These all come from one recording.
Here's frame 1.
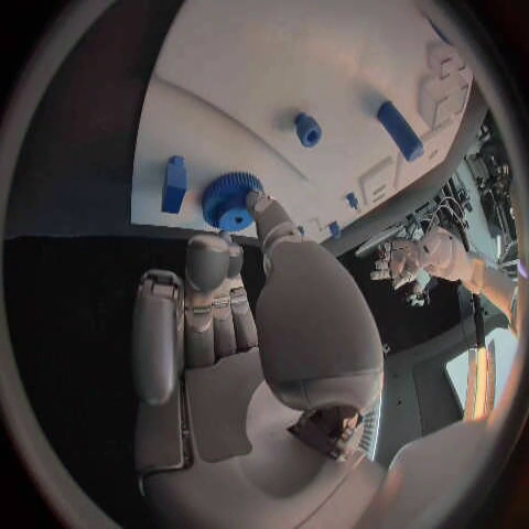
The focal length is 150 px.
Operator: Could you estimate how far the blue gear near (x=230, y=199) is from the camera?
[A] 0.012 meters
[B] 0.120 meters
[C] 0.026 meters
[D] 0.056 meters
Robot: [B] 0.120 meters
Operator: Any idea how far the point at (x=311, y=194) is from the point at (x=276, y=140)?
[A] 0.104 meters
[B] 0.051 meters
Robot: [A] 0.104 meters
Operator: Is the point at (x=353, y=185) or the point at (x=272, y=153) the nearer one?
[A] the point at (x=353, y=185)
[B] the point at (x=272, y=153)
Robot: [B] the point at (x=272, y=153)
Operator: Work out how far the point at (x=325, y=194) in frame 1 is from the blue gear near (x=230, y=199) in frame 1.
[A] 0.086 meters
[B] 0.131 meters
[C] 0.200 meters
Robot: [B] 0.131 meters
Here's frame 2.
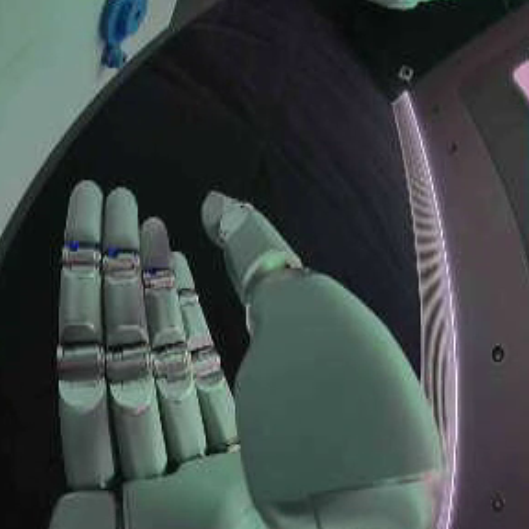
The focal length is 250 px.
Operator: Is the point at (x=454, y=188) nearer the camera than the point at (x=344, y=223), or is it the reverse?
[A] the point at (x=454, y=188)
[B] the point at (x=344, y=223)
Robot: [B] the point at (x=344, y=223)
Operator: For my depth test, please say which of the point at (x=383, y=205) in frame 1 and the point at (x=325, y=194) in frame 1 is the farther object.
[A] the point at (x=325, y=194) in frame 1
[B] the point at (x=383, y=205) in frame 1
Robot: [B] the point at (x=383, y=205) in frame 1
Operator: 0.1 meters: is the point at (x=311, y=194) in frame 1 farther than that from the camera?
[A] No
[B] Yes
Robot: [B] Yes
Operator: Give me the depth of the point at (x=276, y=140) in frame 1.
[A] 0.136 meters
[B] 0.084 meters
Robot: [B] 0.084 meters
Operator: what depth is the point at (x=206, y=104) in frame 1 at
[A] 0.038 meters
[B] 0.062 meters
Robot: [B] 0.062 meters
